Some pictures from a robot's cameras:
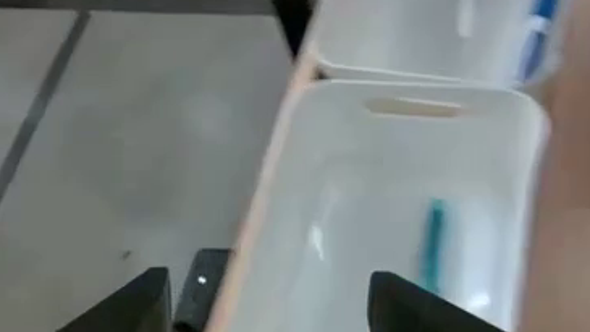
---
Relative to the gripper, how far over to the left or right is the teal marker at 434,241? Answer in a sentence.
With respect to the gripper tips, the lateral displacement of the teal marker at 434,241 is 11.3 centimeters to the right.

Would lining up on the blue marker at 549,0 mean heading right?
Yep.

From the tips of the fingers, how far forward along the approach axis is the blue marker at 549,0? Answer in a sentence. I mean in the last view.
The approach depth from the fingertips to the blue marker at 549,0 is about 28.9 centimeters.

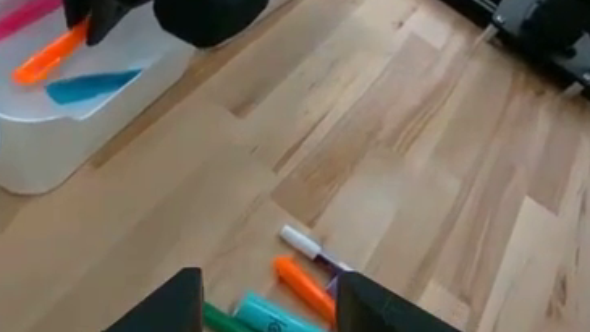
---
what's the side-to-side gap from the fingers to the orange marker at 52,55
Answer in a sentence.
To be in line with the orange marker at 52,55, the fingertips should slide 13.2 centimeters to the left.

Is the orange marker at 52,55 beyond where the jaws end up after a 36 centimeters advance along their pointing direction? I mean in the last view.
Nope.

